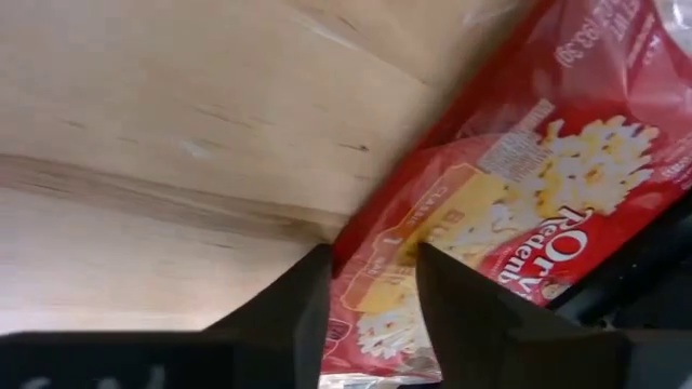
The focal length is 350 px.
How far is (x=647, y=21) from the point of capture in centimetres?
7.6

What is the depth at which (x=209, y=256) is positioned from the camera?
3.37 inches

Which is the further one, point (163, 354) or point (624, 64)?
point (624, 64)

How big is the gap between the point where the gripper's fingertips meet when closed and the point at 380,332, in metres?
0.040

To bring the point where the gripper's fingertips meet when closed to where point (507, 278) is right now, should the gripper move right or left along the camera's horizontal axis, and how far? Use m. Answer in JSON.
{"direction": "right", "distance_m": 0.049}

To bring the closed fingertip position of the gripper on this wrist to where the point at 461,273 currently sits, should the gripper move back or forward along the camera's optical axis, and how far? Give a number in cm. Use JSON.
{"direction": "back", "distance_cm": 2.8}

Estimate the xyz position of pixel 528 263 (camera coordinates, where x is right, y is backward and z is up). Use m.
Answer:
(0.066, -0.125, -0.024)

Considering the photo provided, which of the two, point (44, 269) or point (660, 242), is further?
point (660, 242)

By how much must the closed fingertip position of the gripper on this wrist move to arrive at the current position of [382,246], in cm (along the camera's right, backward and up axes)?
(0.0, 0.8, 0.4)

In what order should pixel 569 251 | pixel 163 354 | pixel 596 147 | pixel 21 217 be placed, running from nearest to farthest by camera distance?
pixel 163 354 → pixel 21 217 → pixel 596 147 → pixel 569 251

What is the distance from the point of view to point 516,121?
3.39 inches

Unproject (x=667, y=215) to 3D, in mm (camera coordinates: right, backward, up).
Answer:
(120, -128, -7)

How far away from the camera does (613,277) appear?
14.3cm

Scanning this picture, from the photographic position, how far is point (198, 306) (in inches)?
3.84

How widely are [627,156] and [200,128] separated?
118 mm

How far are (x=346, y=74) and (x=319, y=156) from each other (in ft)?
0.061

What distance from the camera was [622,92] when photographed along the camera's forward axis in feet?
0.284

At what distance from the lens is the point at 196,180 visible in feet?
0.233

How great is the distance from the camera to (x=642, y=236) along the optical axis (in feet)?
0.435

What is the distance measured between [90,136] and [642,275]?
191 millimetres

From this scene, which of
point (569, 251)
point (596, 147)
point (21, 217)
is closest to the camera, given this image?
point (21, 217)

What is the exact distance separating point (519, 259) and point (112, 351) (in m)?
0.123

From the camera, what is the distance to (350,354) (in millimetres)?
135

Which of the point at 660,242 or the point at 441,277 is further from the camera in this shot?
the point at 660,242

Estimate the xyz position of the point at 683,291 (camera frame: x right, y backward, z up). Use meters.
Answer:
(0.123, -0.125, -0.034)

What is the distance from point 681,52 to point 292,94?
94mm
